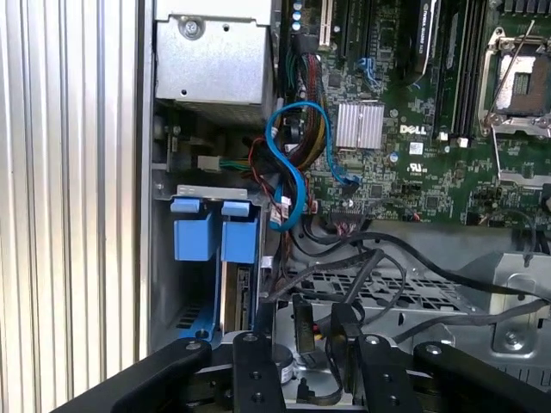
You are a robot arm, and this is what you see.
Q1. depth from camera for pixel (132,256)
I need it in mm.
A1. Somewhere near 385 millimeters.

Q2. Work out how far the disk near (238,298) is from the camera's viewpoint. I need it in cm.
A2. Roughly 22.6 centimeters.

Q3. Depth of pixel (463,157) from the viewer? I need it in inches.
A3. Approximately 13.4 inches.

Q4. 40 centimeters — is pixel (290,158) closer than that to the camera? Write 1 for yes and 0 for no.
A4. 1

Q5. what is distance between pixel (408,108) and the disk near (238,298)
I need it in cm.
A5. That's roughly 24.6 centimeters.

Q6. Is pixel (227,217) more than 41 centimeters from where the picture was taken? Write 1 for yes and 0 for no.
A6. 0

